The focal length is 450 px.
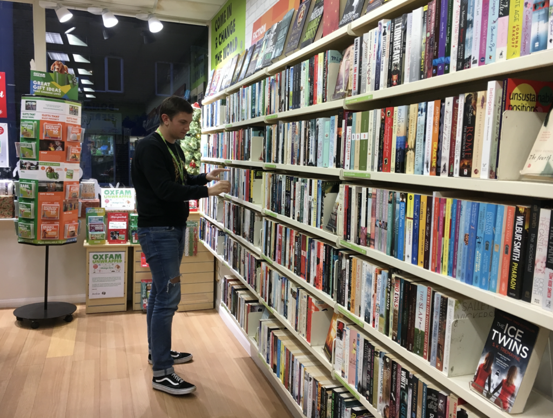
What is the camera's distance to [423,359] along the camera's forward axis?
145 centimetres

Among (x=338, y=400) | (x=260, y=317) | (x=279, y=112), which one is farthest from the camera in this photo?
(x=260, y=317)

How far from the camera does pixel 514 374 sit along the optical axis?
117 cm

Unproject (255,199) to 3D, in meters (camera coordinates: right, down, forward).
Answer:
(-0.14, -0.07, 3.09)

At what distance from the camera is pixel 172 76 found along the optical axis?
528cm

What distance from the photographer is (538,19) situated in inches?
41.5

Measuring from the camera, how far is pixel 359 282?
1.83 m

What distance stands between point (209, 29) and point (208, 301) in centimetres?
309

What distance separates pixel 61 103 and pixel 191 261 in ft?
6.19

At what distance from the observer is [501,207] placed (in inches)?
45.7

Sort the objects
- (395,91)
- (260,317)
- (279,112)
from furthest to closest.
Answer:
1. (260,317)
2. (279,112)
3. (395,91)

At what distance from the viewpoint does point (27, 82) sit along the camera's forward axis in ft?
15.5

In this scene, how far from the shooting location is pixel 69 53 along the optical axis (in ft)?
15.9

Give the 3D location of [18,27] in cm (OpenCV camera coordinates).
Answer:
(-266, -187, 465)

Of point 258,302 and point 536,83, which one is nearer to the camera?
point 536,83

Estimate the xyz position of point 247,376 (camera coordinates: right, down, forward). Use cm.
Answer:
(-21, 120, 321)

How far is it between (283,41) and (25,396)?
2.73m

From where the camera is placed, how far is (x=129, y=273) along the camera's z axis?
4.73m

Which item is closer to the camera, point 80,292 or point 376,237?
point 376,237

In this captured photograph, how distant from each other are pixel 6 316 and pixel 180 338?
5.88 ft

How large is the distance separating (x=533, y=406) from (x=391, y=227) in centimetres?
67

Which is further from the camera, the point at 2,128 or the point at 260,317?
the point at 2,128

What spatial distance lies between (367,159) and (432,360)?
763mm
